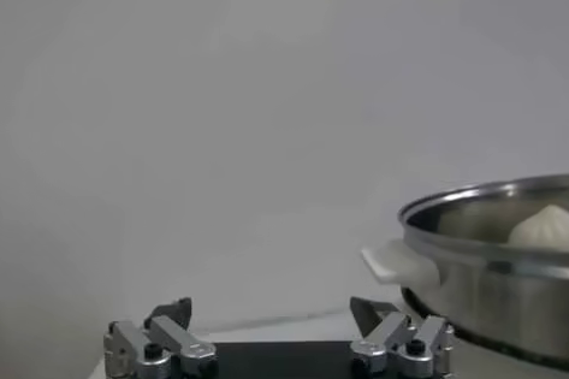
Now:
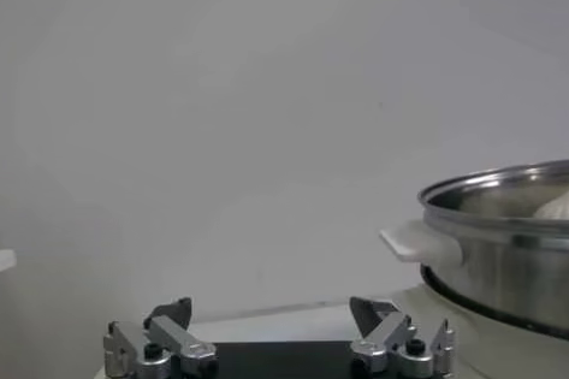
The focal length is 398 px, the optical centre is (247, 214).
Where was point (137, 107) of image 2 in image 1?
[120, 119]
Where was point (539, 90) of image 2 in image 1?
[518, 104]
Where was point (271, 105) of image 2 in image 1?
[255, 117]
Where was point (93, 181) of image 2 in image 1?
[75, 193]
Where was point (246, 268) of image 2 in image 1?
[230, 281]
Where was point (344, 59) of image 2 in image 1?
[327, 72]
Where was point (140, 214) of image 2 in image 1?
[123, 227]
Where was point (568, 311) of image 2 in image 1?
[542, 336]
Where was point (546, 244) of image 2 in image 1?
[522, 270]
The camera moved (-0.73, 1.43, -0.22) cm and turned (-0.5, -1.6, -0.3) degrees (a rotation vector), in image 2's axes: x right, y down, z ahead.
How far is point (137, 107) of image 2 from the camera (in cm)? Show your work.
Same point in image 1: (120, 119)
Lens distortion: small
With the camera's turn undone = (120, 119) rotated by (0.5, 1.6, 0.3) degrees = (132, 116)
Shift in y = 116 − 107 = 9 px, too small to triangulate
Estimated depth ≈ 63.4 cm
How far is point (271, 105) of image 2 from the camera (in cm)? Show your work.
Same point in image 1: (255, 117)
Lens distortion: small
With the camera's turn undone = (255, 117) rotated by (0.5, 1.6, 0.3) degrees = (267, 113)
Shift in y = 113 − 105 = 8 px, too small to triangulate
Estimated depth ≈ 62.7 cm
